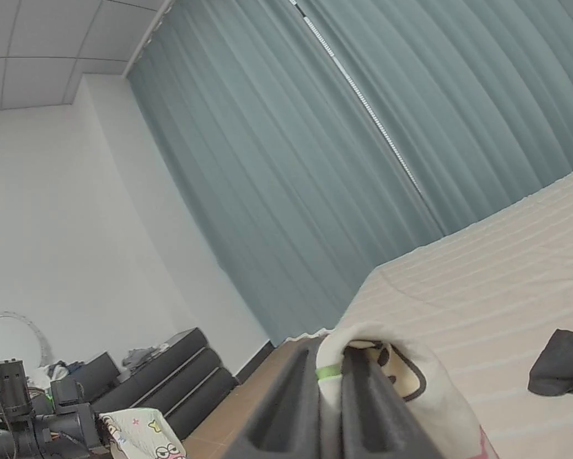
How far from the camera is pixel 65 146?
216.7 centimetres

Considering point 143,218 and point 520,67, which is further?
point 143,218

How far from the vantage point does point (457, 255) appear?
926mm

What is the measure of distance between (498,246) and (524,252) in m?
0.132

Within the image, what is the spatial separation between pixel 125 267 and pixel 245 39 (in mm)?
1951

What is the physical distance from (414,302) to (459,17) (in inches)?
52.10

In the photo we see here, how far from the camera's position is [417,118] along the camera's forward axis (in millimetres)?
1269

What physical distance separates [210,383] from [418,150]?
2.053 meters

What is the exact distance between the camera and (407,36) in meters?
1.147

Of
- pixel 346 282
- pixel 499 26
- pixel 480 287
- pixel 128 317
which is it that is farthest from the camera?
pixel 128 317

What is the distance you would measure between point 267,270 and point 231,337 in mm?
615

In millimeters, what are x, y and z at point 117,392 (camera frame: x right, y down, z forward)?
(-1033, 1001, 1512)

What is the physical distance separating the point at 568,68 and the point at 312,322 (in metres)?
2.228

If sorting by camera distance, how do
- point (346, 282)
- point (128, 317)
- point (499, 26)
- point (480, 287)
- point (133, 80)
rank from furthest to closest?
1. point (133, 80)
2. point (128, 317)
3. point (346, 282)
4. point (499, 26)
5. point (480, 287)

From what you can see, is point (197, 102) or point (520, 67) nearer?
point (520, 67)

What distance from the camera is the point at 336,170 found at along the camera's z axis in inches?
63.28

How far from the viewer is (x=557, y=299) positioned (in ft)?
1.377

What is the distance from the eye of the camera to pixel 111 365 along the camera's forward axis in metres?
1.571

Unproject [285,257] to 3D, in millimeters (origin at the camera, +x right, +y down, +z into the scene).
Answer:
(-5, 200, 2036)

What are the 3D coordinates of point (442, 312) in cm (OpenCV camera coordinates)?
(41.3, 23.3, 69.2)

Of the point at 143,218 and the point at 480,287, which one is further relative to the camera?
the point at 143,218

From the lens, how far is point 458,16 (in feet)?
3.225

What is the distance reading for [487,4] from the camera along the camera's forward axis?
2.905 feet
